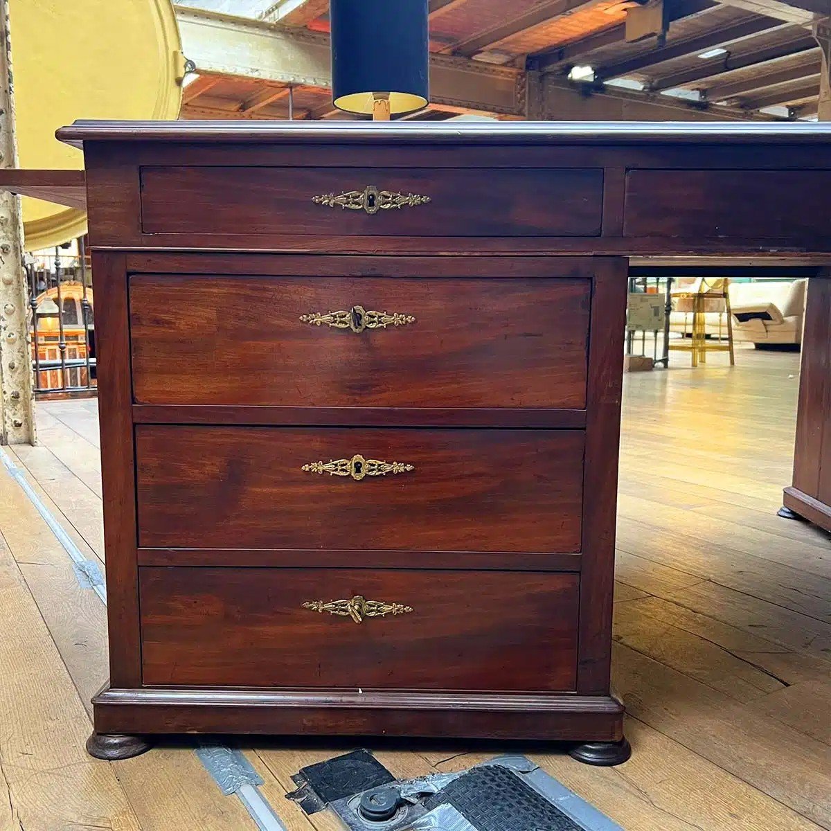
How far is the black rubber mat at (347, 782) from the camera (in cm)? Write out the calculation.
Edge pixels: (286, 798), (378, 760)
Actual span ≈ 12.7 cm
Apparent span = √((378 − 286)² + (798 − 760)²) = 100 px
Focal length ≈ 770 px
Depth = focal length × actual span / apparent span = 770 × 12.7 / 100 = 97.8 cm
